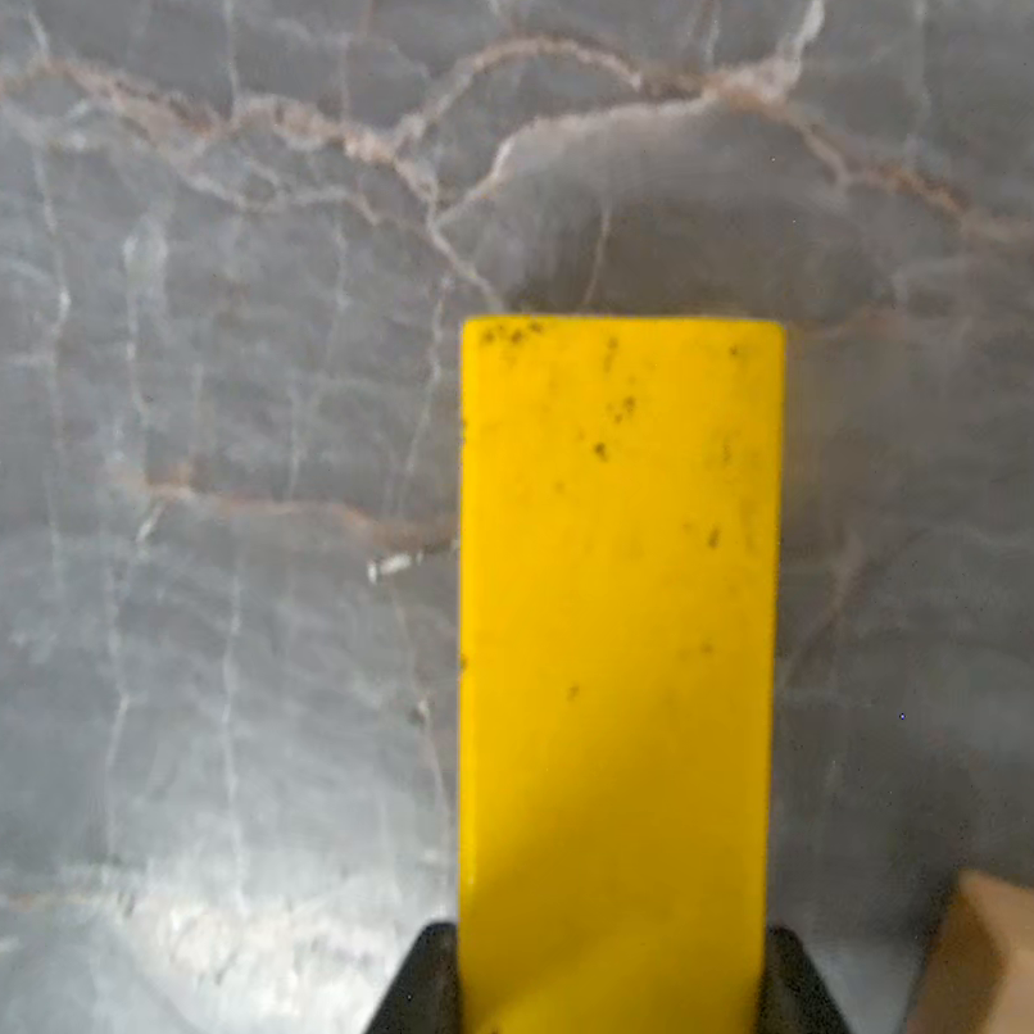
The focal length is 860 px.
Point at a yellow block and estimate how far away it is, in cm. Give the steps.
Position in the image: (622, 876)
Endpoints: (460, 779), (767, 782)
Apparent span = √((767 - 460)² + (782 - 779)²) = 307 px
Actual span ≈ 2.8 cm
Depth = focal length × actual span / apparent span = 860 × 2.8 / 307 = 7.8 cm
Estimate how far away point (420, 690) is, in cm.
9.9
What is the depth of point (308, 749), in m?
0.100
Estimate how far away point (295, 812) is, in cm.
10.1
